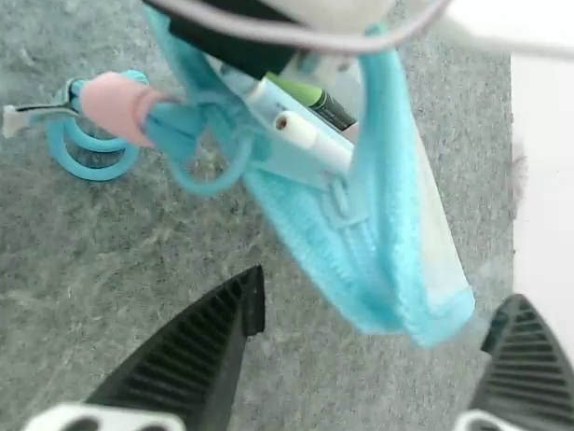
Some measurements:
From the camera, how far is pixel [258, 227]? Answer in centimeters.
Around 26 centimeters.
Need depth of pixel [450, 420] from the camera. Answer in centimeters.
Around 38 centimeters.
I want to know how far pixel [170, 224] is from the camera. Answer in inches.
Around 9 inches.
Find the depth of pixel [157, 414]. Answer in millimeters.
Around 78 millimeters.
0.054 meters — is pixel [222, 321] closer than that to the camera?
No.
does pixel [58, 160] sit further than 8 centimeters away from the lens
Yes.
